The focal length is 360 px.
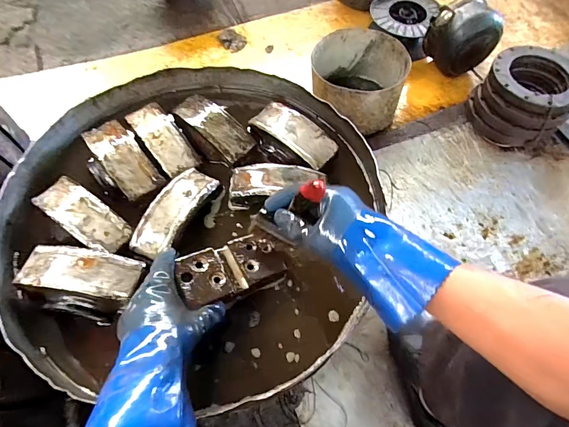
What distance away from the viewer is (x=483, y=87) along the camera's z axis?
998mm

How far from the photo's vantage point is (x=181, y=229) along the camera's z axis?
1.798ft

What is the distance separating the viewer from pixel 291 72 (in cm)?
121.3

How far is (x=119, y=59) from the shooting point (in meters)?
1.307

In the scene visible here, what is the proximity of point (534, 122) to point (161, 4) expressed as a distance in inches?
53.29

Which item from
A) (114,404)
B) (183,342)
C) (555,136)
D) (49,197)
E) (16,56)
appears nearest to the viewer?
(114,404)

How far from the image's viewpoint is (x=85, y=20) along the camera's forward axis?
1.385 meters

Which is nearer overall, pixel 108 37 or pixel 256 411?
pixel 256 411

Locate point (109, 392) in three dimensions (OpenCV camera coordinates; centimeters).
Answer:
(-16.9, 17.5, 36.7)

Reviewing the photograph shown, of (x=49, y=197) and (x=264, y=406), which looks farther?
(x=264, y=406)

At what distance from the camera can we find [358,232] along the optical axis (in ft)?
1.220

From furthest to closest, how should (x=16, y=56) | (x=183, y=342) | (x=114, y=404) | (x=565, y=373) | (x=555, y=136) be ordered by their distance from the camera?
(x=16, y=56) → (x=555, y=136) → (x=183, y=342) → (x=114, y=404) → (x=565, y=373)

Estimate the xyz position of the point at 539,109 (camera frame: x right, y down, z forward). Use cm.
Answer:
(66.8, -27.2, 89.1)

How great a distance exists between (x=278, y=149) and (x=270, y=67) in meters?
0.734

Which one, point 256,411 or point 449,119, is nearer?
point 256,411

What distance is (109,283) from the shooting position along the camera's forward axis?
1.668 ft

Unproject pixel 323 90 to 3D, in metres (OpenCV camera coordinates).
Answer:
(0.107, -0.333, 0.968)

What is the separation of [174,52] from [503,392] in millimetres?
1353

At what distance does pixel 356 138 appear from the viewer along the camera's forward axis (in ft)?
1.966

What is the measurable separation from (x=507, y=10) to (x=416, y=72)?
48.0 centimetres

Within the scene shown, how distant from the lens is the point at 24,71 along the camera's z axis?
4.116 ft

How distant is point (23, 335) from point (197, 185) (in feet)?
0.971

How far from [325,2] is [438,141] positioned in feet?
2.431
